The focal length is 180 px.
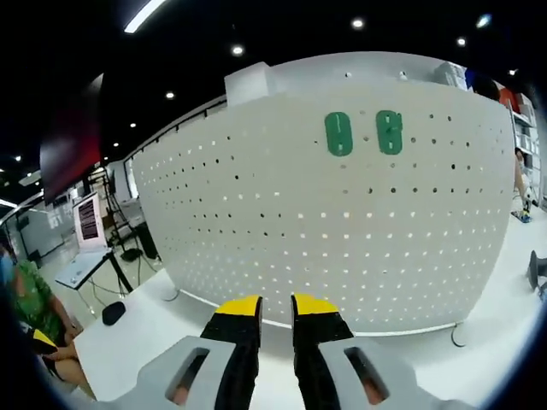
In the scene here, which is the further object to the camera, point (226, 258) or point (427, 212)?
point (226, 258)

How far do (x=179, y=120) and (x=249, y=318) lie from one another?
4.928 m

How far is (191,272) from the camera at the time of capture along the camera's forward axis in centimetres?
35.5

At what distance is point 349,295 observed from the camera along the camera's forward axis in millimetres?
218

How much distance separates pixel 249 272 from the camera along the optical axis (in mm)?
273

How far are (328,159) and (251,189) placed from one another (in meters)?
0.098

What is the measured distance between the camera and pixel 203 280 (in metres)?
0.344

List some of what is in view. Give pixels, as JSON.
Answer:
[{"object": "seated person", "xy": [34, 316]}]

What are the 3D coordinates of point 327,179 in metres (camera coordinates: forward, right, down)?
(0.180, 0.053, -0.033)

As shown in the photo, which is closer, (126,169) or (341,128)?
(341,128)

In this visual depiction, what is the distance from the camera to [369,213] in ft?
0.569

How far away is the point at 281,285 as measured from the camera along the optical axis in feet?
0.846

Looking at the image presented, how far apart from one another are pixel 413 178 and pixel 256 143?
0.572 feet

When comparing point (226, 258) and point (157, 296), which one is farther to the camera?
point (157, 296)

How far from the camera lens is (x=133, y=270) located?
75.58 inches

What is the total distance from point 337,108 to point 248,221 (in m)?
0.174

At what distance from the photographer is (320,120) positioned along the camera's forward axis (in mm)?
160

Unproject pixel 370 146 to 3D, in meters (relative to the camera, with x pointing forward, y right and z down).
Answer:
(0.150, 0.091, -0.063)
